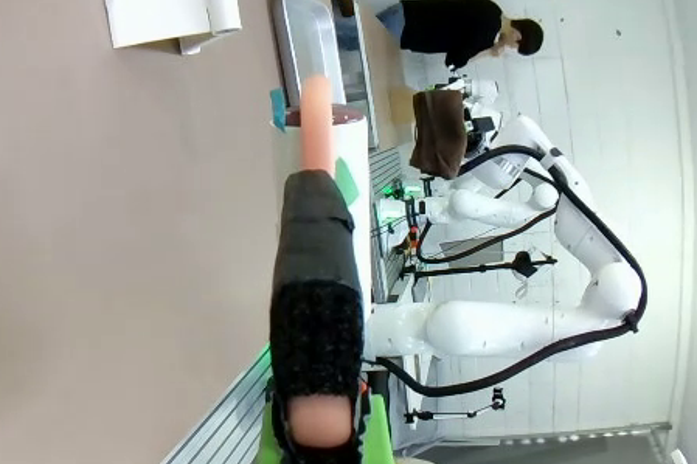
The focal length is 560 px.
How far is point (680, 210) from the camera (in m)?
3.314
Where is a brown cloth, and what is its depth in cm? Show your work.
Position in the image: (440, 148)
Opposite edges: (416, 133), (466, 135)
Span in the image = sqrt((466 - 416)**2 + (135 - 133)**2) = 50 px
Physical span ~ 8.7 cm
Distance from the camera = focal length * physical span / span in the image = 560 * 8.7 / 50 = 97.4 cm
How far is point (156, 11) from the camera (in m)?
0.426
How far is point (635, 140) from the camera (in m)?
3.321
